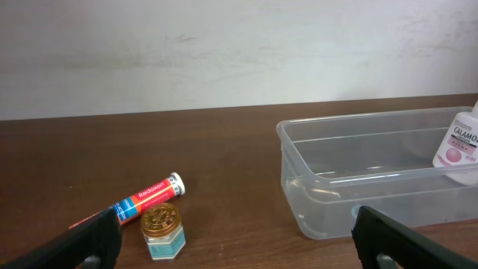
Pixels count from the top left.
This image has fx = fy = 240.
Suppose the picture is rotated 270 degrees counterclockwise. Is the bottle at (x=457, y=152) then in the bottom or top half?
Bottom.
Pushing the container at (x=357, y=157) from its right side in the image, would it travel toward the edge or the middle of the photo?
The middle.
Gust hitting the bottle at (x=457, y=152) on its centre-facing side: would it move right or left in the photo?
Right.
